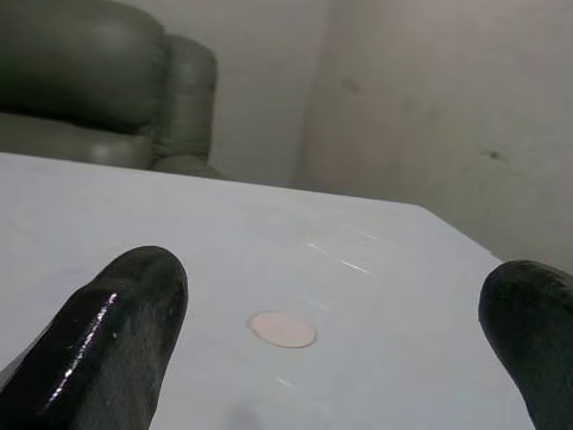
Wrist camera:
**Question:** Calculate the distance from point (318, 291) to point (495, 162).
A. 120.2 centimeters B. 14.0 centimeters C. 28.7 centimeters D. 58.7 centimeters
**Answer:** D. 58.7 centimeters

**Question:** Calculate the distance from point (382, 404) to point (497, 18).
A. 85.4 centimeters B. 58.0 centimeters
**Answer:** A. 85.4 centimeters

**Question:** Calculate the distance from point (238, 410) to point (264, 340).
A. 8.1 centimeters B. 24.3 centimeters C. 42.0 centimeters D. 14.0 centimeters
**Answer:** A. 8.1 centimeters

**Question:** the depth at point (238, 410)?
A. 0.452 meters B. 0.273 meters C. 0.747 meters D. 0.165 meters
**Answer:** B. 0.273 meters

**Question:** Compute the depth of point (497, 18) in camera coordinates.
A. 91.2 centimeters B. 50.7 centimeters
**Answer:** A. 91.2 centimeters

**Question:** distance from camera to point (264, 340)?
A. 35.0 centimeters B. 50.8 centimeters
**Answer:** A. 35.0 centimeters

